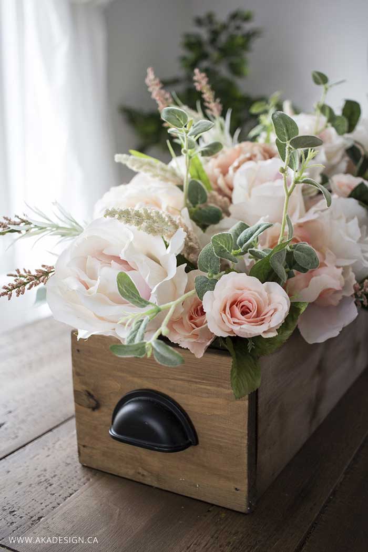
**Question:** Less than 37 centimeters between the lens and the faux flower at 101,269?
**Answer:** no

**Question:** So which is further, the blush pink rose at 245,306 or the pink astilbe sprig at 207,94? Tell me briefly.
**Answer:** Farther: the pink astilbe sprig

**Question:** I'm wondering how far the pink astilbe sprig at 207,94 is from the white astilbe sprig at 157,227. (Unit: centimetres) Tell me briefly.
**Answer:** Approximately 32.9 centimeters.

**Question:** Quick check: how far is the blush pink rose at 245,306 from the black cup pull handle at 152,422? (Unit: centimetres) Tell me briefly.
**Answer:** Looks like 16.2 centimeters.

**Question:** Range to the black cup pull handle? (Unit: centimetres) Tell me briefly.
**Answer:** Somewhere near 85.0 centimeters.

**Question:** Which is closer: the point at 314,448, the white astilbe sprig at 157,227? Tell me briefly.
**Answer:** Pretty sure it's the white astilbe sprig at 157,227.

